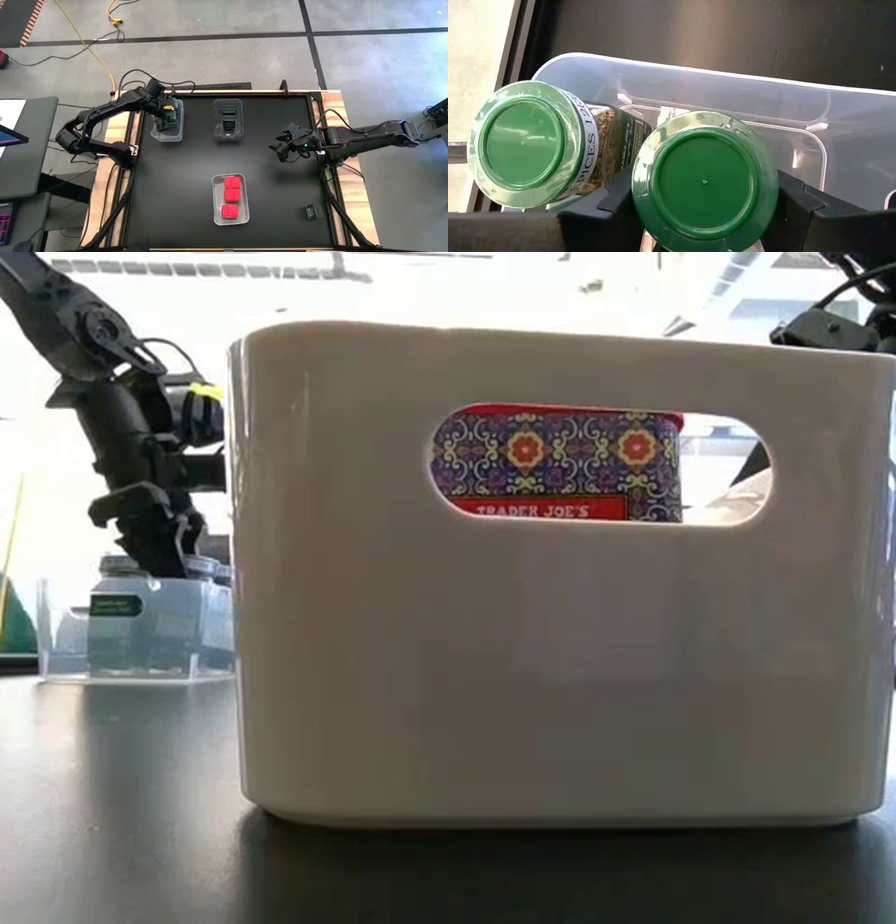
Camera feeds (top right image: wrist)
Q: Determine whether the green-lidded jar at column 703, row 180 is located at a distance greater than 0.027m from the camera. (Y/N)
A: Y
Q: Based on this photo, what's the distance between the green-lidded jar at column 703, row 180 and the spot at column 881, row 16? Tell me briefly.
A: 0.227m
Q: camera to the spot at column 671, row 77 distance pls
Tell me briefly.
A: Its depth is about 0.121m.
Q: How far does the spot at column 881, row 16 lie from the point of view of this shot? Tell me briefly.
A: Somewhere near 0.184m.
